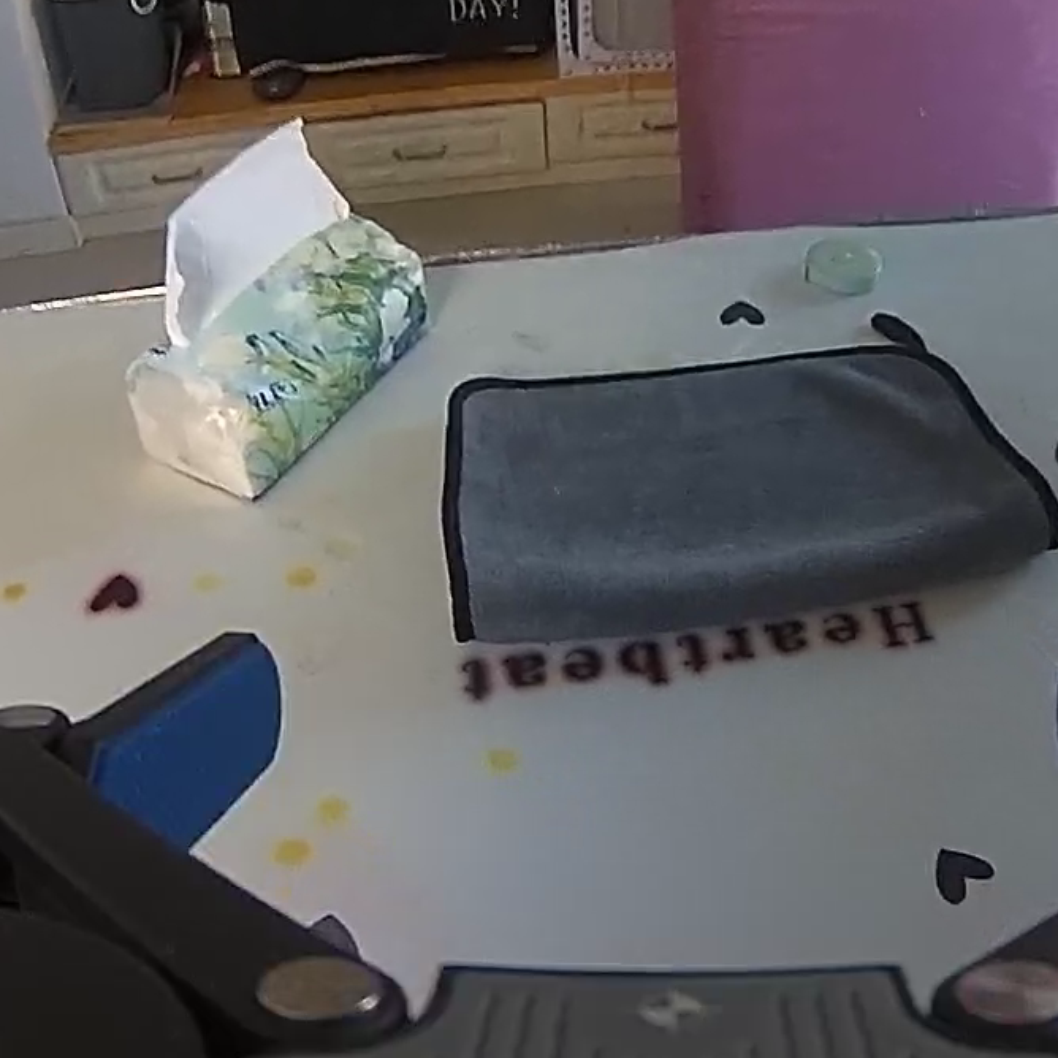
Input: What is the real-world size of the towel at its longest? I need it in millimeters.
Output: Probably 301 millimetres.
Input: Camera-wise, the tissue pack or the purple chair, which is closer?
Output: Pretty sure it's the tissue pack.
Input: How far does the small pale-green disc lie from the point of view of this shot? I need it in millimeters.
Output: It's roughly 786 millimetres from the lens.
